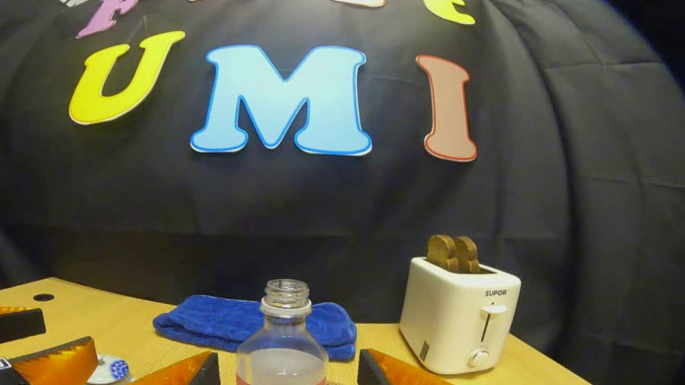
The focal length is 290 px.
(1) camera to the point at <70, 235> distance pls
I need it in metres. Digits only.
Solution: 0.44
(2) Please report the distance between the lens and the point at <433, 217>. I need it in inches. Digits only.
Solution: 23
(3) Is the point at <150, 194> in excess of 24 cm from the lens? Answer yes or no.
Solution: yes
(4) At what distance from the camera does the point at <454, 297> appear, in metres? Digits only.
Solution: 0.32
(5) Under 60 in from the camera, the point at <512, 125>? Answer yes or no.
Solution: yes
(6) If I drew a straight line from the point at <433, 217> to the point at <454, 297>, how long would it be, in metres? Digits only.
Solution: 0.27
